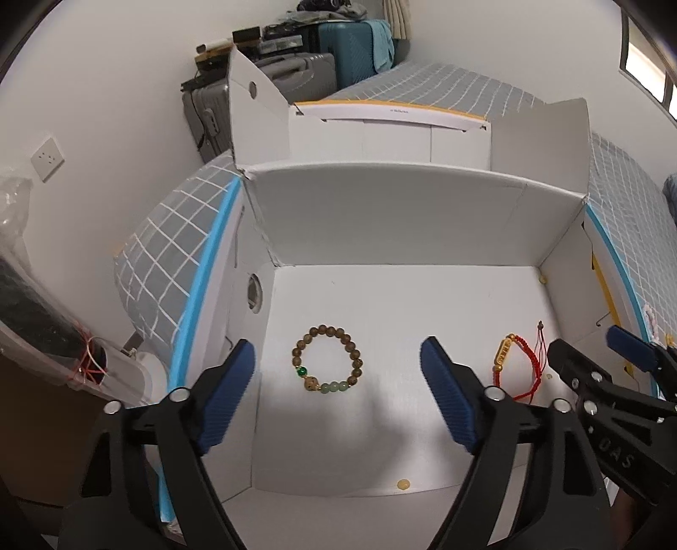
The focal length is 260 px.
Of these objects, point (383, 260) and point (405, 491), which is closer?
point (405, 491)

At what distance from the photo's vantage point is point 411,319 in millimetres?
238

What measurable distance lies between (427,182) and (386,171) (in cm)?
3.5

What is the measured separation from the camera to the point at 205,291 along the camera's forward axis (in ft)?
0.42

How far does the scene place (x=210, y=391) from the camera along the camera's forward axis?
7.1cm

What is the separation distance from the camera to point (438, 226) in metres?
0.22

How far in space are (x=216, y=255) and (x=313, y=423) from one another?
0.495ft

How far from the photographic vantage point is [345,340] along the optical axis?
0.23 meters

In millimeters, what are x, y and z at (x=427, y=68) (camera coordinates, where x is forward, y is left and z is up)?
(759, -374, 859)

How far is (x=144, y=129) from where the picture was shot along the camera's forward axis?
19.97 inches

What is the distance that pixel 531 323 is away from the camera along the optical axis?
8.85 inches

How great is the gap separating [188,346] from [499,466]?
0.436ft

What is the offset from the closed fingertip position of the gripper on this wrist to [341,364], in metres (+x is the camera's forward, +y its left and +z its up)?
(0.087, -0.005, -0.039)

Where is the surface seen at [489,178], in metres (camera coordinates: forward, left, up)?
(0.175, -0.125, 0.082)

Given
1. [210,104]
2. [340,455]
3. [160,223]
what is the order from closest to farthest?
[340,455]
[160,223]
[210,104]

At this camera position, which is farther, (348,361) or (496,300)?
(496,300)

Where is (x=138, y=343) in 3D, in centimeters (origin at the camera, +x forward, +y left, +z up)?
(80.2, 79.8, -26.2)

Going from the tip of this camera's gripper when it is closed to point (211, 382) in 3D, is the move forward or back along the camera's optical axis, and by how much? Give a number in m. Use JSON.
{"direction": "back", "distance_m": 0.055}

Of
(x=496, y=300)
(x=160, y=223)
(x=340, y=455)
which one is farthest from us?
(x=160, y=223)

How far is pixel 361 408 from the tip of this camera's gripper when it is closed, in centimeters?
10.0

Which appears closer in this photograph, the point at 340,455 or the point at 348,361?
the point at 340,455

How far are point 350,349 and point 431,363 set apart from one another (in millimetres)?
131

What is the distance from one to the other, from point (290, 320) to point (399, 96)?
28.90 inches

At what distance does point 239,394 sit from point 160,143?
0.83m

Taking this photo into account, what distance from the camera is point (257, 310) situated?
0.725ft

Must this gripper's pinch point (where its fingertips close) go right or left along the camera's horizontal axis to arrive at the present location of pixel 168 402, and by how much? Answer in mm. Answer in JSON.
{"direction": "left", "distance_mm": 52}

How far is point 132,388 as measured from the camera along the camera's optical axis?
24.59 inches
